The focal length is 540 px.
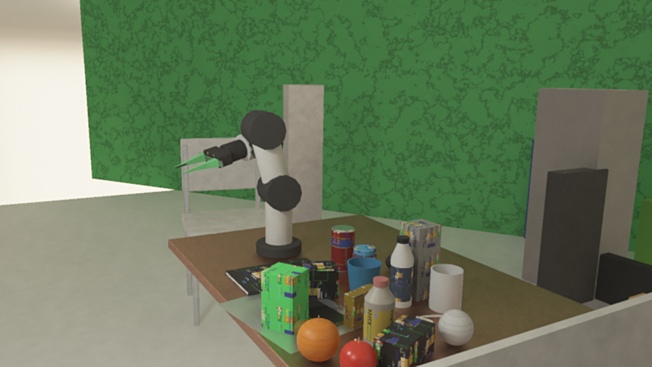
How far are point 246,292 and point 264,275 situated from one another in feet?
0.76

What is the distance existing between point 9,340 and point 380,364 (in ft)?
6.86

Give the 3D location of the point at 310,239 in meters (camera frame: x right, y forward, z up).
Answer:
(-0.053, 1.823, -0.188)

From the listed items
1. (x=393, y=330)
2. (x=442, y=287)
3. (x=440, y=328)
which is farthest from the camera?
(x=442, y=287)

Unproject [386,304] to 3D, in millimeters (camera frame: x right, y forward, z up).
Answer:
(119, 1072, -239)

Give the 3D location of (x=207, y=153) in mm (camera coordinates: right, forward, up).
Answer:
(-351, 1594, 89)

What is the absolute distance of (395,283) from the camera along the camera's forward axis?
128.2 cm

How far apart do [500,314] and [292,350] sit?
1.662 ft

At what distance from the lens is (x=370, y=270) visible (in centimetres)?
127.1

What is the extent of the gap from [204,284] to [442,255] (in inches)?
28.61

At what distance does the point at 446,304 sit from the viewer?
4.121 ft

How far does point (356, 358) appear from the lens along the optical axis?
95.8 cm

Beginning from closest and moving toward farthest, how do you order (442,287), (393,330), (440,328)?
1. (393,330)
2. (440,328)
3. (442,287)

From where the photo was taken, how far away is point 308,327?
102.4 cm

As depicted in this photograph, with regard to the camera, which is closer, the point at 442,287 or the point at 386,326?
the point at 386,326

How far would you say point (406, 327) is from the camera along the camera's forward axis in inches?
41.31

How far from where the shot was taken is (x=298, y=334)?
103.2 cm

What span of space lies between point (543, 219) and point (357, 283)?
179.6 centimetres

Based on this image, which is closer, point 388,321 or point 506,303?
point 388,321

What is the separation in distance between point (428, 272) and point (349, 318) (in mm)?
262

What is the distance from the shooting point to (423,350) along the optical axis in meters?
1.03

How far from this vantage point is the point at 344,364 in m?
0.97
